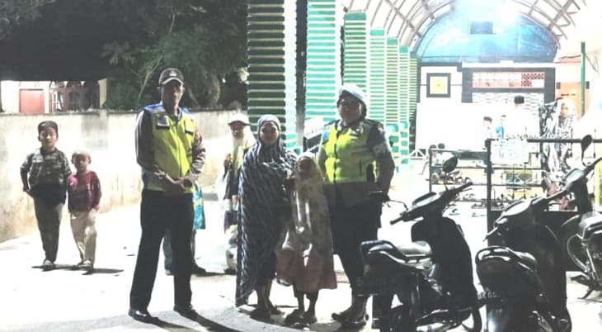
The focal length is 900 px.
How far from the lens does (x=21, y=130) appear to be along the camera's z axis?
35.0ft

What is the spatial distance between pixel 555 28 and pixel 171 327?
29.4 metres

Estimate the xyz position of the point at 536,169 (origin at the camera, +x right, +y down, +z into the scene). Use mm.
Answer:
(3121, 49, 11867)

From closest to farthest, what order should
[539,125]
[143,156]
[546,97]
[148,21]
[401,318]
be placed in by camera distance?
[401,318]
[143,156]
[539,125]
[148,21]
[546,97]

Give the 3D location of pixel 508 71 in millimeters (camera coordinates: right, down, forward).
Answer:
(7588, -3455, 32750)

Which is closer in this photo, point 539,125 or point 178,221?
point 178,221

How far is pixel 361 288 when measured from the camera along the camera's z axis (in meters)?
4.79

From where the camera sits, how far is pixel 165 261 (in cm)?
810

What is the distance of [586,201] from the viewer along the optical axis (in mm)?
6543

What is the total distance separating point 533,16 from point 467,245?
99.7ft

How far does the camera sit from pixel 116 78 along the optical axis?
66.9 ft

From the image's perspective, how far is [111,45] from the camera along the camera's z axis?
19.0 meters

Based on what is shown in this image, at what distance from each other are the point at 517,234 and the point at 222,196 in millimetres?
3125

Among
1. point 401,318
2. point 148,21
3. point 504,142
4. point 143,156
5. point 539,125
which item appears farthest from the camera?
point 148,21

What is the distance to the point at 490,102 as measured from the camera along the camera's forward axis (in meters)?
32.2

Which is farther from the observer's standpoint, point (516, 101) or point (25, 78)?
point (25, 78)

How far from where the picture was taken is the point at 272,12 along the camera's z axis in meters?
8.70

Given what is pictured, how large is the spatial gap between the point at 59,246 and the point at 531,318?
6.25 m

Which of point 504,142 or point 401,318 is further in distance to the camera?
point 504,142

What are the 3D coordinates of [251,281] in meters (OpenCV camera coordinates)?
(-0.36, 0.82, 6.41)

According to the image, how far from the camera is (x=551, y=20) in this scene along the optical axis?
32.4 m

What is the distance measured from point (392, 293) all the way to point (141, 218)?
7.49 feet

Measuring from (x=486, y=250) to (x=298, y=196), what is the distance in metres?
1.76
